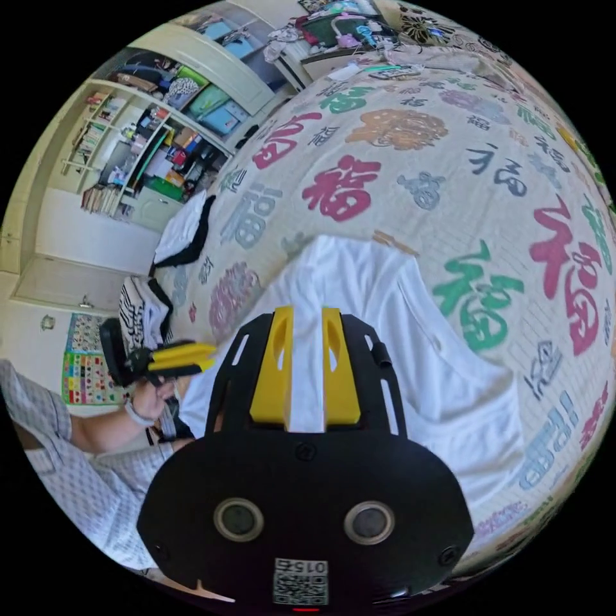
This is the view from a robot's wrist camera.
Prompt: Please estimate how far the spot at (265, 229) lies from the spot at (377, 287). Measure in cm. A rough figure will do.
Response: 25 cm

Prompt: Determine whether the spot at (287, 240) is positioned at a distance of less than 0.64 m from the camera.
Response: yes

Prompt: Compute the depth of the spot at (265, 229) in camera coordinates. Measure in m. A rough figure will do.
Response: 0.33 m

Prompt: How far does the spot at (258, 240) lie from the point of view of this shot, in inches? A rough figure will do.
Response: 13 in

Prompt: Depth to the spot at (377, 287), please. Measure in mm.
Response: 213 mm

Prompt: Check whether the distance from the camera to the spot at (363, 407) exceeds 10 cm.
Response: no

